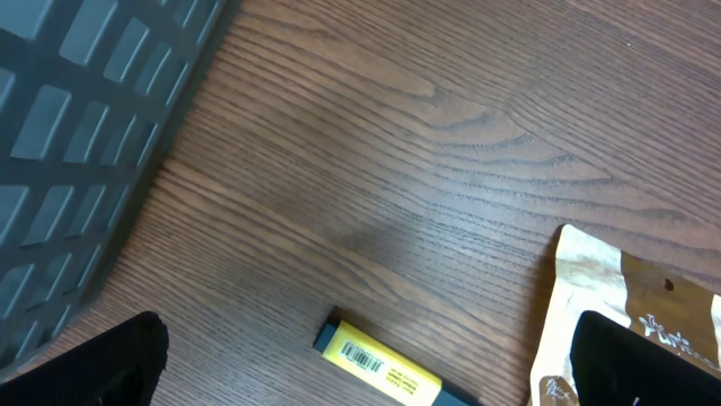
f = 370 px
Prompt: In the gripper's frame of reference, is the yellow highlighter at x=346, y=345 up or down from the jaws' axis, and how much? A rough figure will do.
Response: 4 inches down

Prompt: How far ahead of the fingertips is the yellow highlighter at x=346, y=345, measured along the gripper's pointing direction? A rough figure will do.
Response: 4 inches

